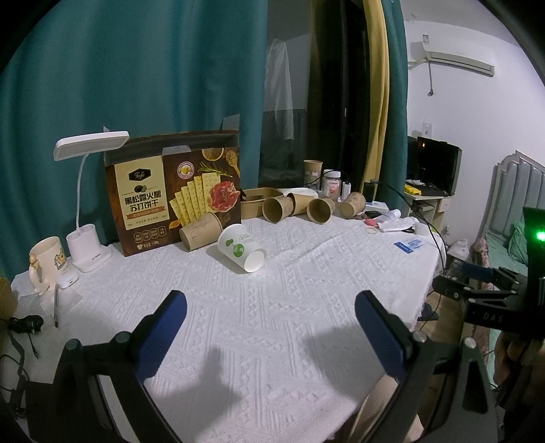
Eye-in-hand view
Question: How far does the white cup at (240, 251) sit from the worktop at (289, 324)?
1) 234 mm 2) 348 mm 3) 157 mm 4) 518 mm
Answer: 3) 157 mm

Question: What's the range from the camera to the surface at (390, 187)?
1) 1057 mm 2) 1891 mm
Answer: 1) 1057 mm

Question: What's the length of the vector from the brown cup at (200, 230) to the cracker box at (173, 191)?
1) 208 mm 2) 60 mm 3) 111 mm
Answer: 3) 111 mm

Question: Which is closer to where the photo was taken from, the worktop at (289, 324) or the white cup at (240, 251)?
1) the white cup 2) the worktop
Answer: 2) the worktop

